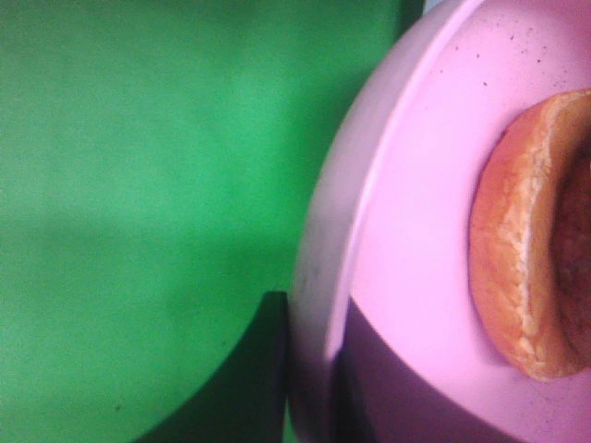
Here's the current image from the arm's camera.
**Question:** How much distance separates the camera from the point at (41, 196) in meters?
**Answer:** 0.154

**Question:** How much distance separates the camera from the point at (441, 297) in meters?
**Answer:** 0.147

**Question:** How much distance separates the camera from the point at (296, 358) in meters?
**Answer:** 0.093

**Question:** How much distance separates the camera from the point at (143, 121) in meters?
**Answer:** 0.167

